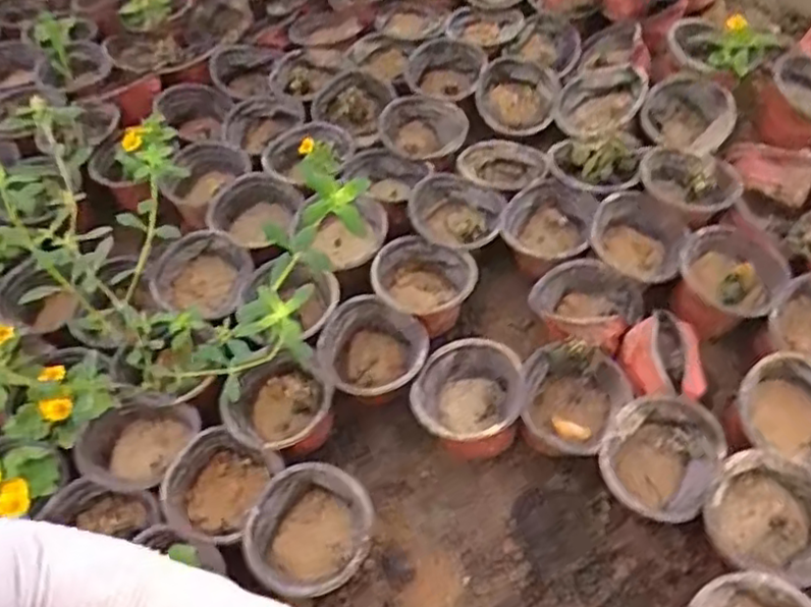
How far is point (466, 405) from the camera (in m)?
0.584
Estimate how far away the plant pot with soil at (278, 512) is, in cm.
56.7
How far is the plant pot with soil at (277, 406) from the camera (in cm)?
63.3
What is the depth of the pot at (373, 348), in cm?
65.7
